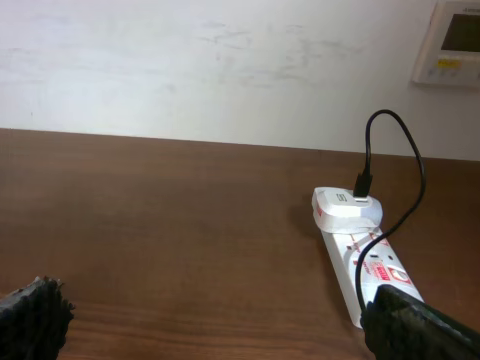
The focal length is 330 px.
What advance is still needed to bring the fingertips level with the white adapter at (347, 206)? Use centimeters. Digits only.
24
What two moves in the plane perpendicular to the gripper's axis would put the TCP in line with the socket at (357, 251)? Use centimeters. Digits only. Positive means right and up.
[14, -14]
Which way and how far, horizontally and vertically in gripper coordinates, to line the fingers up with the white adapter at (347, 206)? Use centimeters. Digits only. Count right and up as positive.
[14, -10]
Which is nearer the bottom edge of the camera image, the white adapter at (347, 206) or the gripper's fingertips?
the gripper's fingertips
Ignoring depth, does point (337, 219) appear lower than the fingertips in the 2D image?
no
